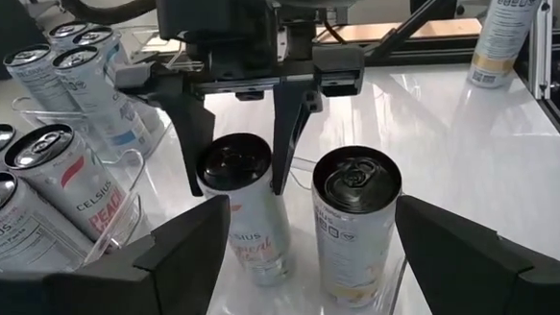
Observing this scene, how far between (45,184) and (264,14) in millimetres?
222

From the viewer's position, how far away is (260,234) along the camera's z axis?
0.241 meters

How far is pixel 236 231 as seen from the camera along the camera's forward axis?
9.18 inches

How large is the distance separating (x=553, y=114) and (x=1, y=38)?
13.341 ft

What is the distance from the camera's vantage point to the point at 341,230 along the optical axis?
20.2 centimetres

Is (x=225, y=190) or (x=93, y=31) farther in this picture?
(x=93, y=31)

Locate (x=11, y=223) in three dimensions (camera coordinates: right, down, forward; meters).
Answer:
(-0.193, 0.047, 0.227)

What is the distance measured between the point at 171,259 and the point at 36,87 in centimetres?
46.4

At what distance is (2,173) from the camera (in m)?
0.246

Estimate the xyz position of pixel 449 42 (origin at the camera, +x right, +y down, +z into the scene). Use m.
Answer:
(0.315, -0.214, 0.564)

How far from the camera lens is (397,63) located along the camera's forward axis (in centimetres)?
55.7

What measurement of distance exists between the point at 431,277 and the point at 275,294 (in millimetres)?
254

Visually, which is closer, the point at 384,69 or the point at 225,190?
the point at 225,190

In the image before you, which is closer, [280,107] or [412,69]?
[280,107]

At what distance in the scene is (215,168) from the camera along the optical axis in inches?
8.51

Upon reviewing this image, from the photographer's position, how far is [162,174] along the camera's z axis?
0.450 meters

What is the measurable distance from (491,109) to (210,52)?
0.432m

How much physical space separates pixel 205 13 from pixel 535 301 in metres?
0.169

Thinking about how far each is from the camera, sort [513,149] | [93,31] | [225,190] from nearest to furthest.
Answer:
1. [225,190]
2. [513,149]
3. [93,31]

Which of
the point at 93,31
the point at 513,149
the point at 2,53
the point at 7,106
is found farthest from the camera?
the point at 2,53

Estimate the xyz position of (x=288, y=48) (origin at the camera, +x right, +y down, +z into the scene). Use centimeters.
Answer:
(1.7, -20.7, 59.0)

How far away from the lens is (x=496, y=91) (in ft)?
1.550

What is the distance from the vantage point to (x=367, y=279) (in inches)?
9.80
